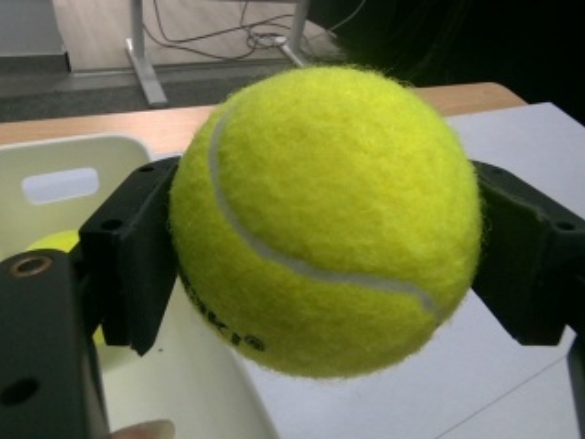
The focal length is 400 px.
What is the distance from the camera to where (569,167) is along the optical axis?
0.519 m

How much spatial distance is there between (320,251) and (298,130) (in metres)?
0.022

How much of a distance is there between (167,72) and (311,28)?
104.0cm

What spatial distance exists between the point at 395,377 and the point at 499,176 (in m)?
0.208

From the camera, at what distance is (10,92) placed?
1.430 m

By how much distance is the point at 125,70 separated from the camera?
168.8 cm

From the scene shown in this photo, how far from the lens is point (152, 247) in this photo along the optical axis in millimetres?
86

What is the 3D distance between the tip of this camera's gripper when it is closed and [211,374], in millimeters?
140

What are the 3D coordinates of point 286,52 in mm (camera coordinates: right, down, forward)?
(-34, -892, 2112)

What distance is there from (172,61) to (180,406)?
1881 mm

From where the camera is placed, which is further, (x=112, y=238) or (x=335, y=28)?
(x=335, y=28)

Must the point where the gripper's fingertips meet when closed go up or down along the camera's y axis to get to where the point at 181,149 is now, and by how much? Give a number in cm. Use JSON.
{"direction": "up", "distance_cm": 6.9}

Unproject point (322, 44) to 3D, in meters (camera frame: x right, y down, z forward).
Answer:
(0.175, -1.009, 2.289)

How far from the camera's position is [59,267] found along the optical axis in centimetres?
7.1

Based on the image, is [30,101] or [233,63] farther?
[233,63]

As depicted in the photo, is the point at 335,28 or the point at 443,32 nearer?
the point at 443,32

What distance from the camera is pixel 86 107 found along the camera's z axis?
1.466m

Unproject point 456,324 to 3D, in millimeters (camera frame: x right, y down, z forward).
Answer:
(128, 82, 309)

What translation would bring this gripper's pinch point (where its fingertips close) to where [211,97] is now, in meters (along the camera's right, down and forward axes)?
(-0.351, -0.514, 1.582)

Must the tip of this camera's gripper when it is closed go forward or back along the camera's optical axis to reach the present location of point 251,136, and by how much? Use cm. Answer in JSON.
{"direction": "back", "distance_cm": 3.2}

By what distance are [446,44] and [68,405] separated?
176.0 cm

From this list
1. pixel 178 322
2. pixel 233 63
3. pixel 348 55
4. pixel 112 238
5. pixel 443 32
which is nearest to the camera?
pixel 112 238

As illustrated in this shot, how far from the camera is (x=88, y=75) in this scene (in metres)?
1.606

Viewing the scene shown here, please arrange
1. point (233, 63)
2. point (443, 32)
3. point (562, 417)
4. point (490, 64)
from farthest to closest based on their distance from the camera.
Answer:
point (233, 63)
point (443, 32)
point (490, 64)
point (562, 417)

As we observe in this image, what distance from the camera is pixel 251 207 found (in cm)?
7.3

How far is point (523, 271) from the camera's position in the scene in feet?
0.272

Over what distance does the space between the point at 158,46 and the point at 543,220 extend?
6.974ft
